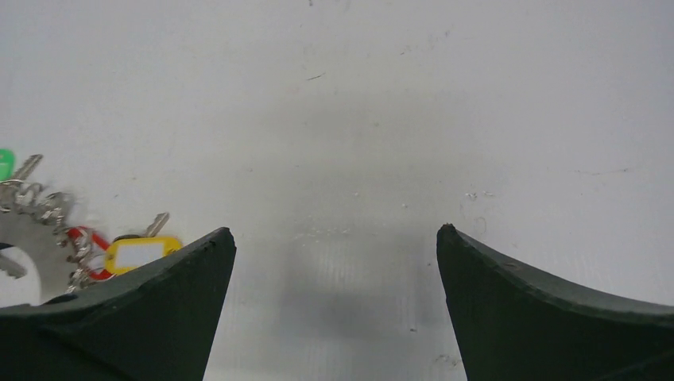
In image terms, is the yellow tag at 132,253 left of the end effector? yes
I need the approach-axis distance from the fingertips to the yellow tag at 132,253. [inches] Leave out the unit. 1.0
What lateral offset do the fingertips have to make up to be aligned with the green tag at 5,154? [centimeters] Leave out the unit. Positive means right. -24.7
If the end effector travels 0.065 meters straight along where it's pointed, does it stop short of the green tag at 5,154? yes
